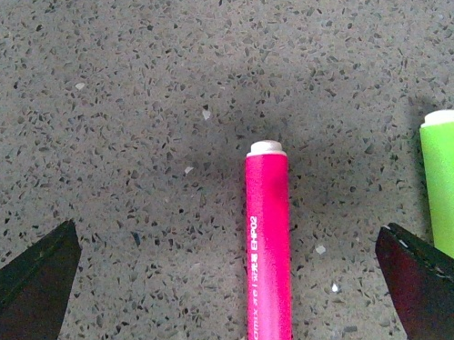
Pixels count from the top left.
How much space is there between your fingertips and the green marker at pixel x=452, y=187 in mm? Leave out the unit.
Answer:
88
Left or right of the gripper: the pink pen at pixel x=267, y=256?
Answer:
right
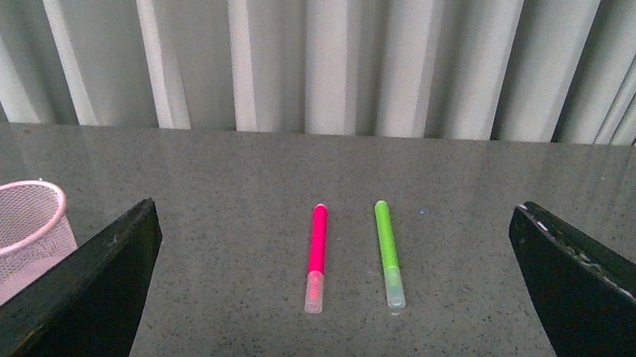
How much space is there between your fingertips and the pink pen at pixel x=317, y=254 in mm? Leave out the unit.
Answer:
347
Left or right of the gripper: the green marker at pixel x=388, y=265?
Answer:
right
